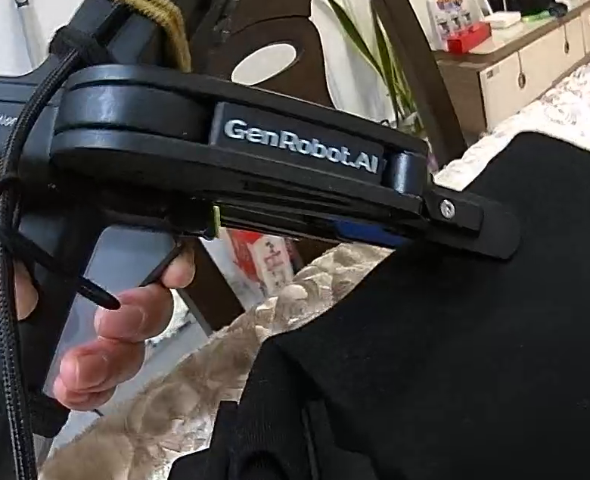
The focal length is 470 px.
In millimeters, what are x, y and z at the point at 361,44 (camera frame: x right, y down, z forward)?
(223, -651, 1440)

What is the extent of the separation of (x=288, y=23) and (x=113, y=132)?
0.38m

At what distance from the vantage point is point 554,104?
25.2 cm

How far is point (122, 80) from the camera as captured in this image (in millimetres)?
85

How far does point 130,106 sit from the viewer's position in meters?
0.09

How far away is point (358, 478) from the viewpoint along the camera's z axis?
0.267 feet

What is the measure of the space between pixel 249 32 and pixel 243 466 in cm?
39.1

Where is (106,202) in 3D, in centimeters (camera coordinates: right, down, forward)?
(-4.5, -1.0, 10.6)

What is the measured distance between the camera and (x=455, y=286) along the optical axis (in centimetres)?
15.4

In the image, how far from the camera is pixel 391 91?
1432 millimetres

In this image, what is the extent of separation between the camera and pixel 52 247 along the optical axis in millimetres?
110

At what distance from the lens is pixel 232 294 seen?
532 mm

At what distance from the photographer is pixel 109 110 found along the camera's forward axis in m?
0.09

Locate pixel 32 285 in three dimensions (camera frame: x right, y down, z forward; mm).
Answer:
(-69, 10, 109)
